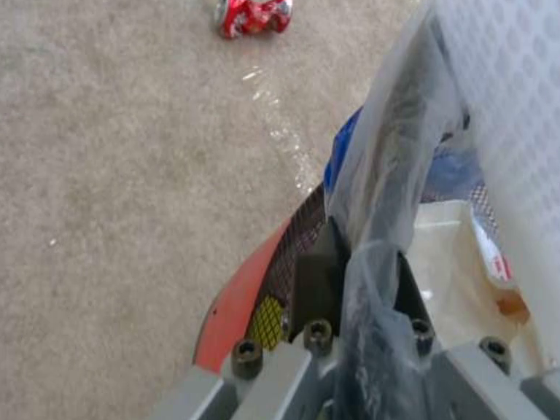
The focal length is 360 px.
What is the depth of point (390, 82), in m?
0.127
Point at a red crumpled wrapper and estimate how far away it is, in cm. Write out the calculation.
Position in the image: (255, 9)
Endpoints: (215, 10), (291, 16)
Size in pixels = sqrt((291 - 215)^2 + (16 - 10)^2) = 76 px
Physical size ≈ 12.0 cm
Depth = focal length * physical size / size in pixels = 360 * 12.0 / 76 = 56.8 cm
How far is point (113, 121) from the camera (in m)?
0.449
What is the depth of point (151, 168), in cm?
44.9
